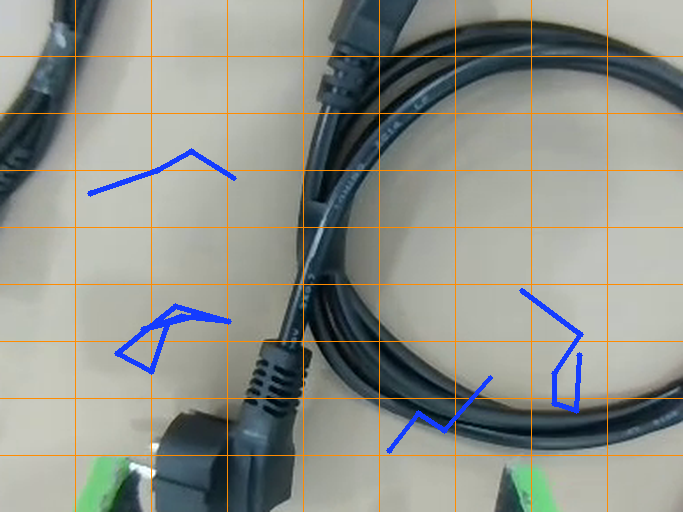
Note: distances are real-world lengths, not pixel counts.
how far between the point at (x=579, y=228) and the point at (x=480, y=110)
1.9 inches.
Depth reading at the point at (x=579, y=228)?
7.6 inches.
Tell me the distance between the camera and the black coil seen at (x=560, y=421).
7.9 inches.
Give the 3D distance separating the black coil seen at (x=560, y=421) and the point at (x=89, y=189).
6.7 inches.
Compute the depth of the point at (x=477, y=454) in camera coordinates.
8.2 inches.
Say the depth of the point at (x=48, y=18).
7.1 inches.
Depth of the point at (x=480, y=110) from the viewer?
7.3 inches.
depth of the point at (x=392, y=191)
7.5 inches.
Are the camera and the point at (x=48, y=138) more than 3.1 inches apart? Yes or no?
Yes.
